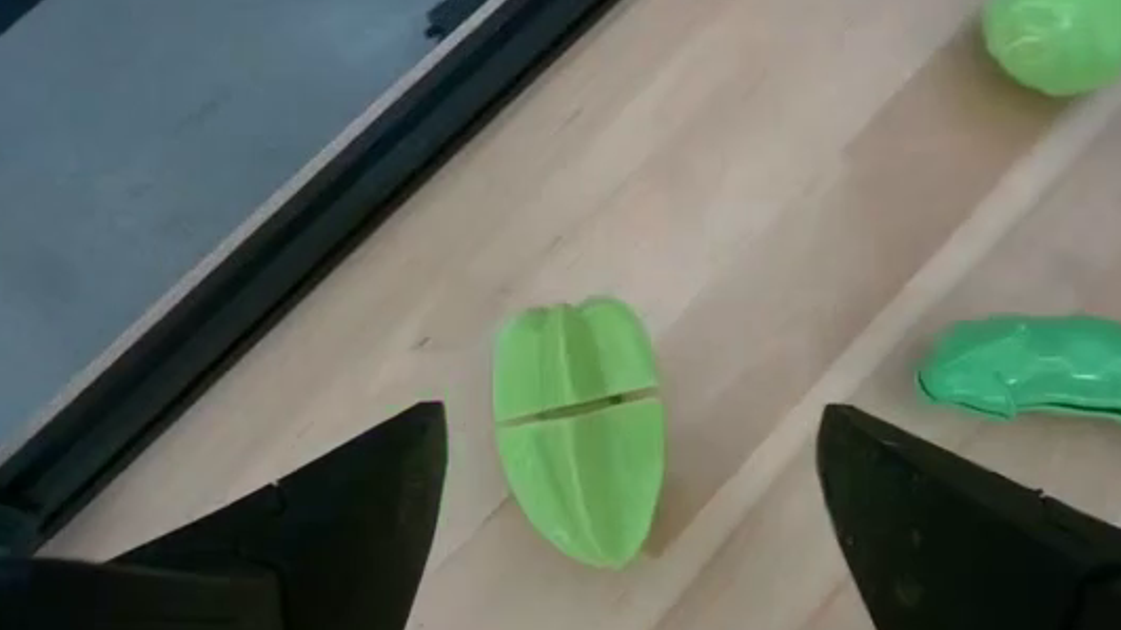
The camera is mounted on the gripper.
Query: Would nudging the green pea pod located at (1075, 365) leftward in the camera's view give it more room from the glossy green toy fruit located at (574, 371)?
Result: No
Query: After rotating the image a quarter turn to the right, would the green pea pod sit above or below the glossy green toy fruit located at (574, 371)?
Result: Below
